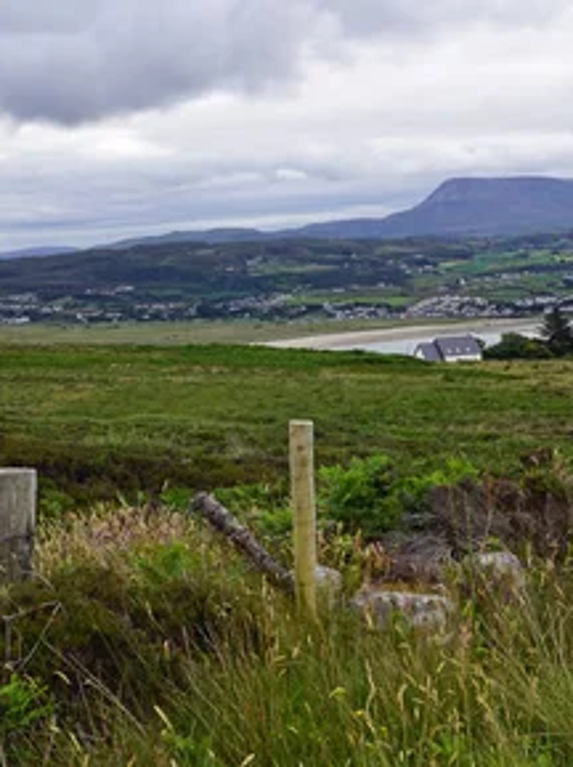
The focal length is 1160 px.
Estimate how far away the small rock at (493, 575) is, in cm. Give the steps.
Endpoints: (466, 562), (521, 562)
True size ~ 29.9 cm
Apparent size = 521 - 466 = 55 px
Distance from the camera = focal length * true size / apparent size = 1160 * 29.9 / 55 = 630.6 cm
